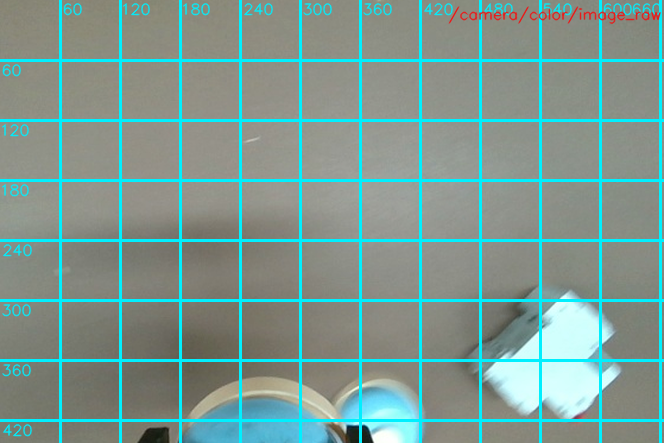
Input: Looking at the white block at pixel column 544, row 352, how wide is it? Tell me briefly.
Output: 3.3 inches
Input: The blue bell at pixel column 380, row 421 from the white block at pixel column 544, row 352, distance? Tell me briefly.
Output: Approximately 4.6 inches.
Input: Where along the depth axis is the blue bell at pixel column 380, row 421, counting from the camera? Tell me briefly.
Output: 12.2 inches from the camera.
